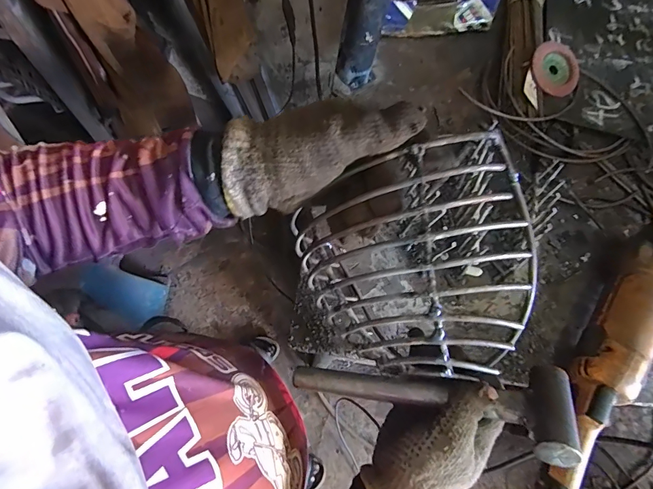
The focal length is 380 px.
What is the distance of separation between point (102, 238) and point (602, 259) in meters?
0.586

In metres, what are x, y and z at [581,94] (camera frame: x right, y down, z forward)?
(0.397, -0.234, 0.591)

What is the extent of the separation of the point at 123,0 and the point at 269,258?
2.901 feet

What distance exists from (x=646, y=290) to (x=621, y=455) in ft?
3.723

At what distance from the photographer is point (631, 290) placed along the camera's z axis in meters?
0.427

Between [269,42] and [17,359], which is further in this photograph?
[269,42]

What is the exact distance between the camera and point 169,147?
27.9 cm

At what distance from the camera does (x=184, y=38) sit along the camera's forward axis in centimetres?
119.1

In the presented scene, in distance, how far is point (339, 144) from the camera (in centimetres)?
24.6

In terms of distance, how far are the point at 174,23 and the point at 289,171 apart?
1.163m

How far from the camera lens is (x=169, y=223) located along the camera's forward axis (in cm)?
28.9

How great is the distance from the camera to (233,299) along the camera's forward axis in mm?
1371

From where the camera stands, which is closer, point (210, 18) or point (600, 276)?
point (600, 276)

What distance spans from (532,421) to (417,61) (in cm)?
55.3

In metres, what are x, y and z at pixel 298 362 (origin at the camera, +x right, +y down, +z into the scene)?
(-0.093, 0.394, 1.264)

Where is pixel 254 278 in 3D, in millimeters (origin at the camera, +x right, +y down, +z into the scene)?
(-267, 124, 1399)

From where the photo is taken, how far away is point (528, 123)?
0.569m

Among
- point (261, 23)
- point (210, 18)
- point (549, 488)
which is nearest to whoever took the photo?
point (549, 488)

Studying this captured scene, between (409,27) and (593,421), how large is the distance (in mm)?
607

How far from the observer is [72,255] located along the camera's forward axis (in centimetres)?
30.1

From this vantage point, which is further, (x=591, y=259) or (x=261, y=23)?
(x=261, y=23)

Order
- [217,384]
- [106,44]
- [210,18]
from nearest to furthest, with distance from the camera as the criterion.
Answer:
[217,384]
[106,44]
[210,18]

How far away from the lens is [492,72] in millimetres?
611
